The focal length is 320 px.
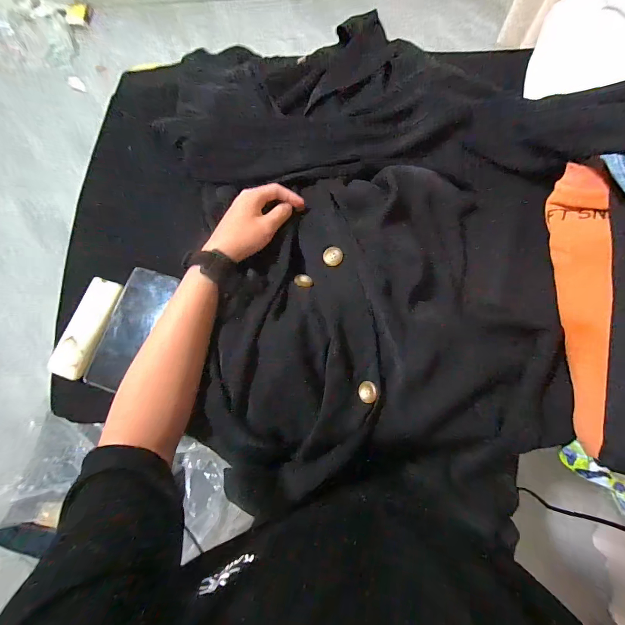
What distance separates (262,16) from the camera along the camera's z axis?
1.478 metres

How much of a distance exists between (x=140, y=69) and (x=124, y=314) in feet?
1.456

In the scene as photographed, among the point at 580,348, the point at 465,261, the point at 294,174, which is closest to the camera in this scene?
the point at 580,348

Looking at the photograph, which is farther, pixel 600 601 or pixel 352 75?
pixel 600 601

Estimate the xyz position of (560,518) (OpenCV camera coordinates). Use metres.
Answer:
(0.605, 0.502, 0.787)

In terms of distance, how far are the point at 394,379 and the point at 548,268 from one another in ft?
0.797

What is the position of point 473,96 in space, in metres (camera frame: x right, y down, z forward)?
(0.231, -0.310, 0.464)

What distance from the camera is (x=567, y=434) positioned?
373 mm

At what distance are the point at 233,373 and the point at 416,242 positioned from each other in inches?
11.17

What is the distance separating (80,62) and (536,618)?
91.44 inches

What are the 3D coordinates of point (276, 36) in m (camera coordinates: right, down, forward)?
(-0.169, -1.313, 1.537)

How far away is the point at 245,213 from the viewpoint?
0.406 meters

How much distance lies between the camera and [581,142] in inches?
15.41

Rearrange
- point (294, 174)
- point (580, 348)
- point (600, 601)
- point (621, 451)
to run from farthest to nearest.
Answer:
point (600, 601)
point (294, 174)
point (580, 348)
point (621, 451)

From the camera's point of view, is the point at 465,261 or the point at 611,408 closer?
the point at 611,408

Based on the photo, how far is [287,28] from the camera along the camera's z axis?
1.546 meters

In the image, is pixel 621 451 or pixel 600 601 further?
pixel 600 601

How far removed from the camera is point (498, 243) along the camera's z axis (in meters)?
0.432

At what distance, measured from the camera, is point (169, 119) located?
0.465 meters

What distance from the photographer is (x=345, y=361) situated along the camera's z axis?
391 millimetres

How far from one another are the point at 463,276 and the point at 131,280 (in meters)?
0.446

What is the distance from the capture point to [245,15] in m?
1.443

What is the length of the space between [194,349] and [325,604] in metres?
0.295
